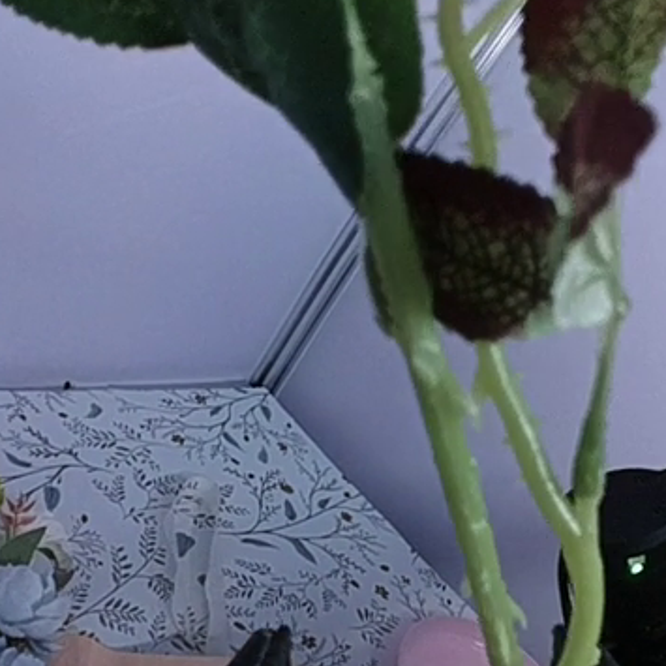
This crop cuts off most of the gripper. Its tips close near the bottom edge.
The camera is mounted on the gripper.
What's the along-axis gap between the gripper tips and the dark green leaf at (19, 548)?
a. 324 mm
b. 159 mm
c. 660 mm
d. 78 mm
b
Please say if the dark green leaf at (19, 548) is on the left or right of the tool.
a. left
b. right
a
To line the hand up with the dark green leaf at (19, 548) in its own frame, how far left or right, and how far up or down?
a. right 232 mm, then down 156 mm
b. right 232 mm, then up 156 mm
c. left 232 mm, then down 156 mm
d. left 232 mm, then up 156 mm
c
